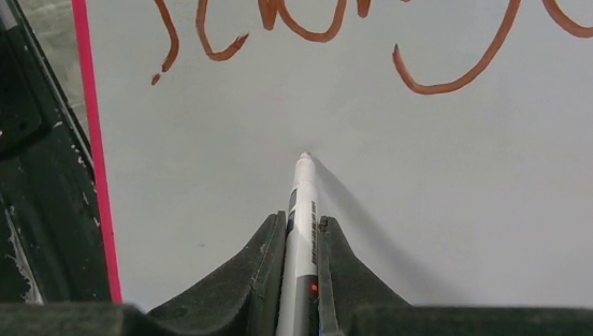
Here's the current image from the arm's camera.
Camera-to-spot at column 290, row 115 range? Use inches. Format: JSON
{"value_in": 7.3}

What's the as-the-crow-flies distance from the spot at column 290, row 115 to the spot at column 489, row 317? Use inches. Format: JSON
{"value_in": 6.2}

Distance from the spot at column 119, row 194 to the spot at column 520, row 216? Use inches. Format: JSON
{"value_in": 7.0}

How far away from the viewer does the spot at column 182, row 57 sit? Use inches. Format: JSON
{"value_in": 7.4}

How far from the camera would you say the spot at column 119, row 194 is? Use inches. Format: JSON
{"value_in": 8.9}

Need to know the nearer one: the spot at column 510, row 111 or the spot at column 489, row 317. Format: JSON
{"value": "spot at column 489, row 317"}

